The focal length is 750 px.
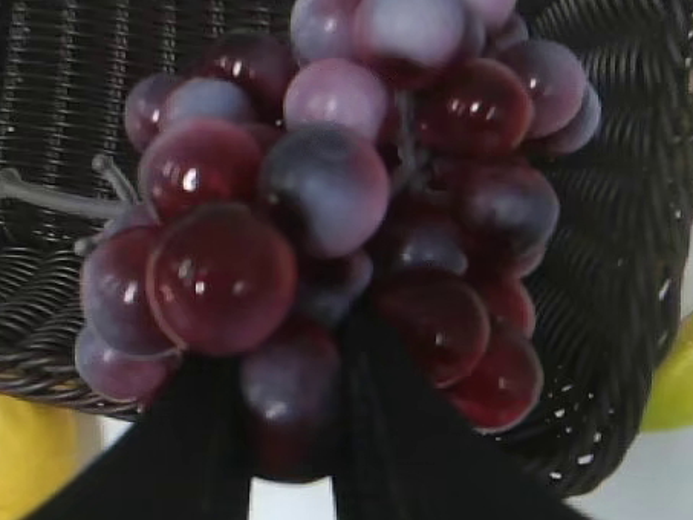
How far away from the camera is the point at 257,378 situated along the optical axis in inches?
3.69

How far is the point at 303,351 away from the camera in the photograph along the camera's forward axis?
96mm

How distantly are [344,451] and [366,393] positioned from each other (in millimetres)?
16

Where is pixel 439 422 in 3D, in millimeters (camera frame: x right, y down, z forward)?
(10, 18, 84)

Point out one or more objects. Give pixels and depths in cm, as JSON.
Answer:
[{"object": "grape", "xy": [329, 184], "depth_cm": 9.8}]

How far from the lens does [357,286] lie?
0.110 meters

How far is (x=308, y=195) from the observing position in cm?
9.7

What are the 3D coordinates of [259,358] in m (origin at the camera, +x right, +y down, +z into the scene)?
(-0.011, 0.012, 0.095)

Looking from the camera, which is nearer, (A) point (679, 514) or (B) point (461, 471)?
(B) point (461, 471)

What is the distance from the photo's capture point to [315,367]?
9.6cm

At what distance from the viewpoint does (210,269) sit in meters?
0.088

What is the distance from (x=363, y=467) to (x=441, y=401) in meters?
0.012

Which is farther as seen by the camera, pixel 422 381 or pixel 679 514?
pixel 679 514

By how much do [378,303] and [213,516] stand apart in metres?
0.049

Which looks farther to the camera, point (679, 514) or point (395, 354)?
point (679, 514)

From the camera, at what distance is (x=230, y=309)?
8.9 cm

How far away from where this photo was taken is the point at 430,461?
7.7 centimetres

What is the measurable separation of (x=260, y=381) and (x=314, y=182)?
1.03 inches
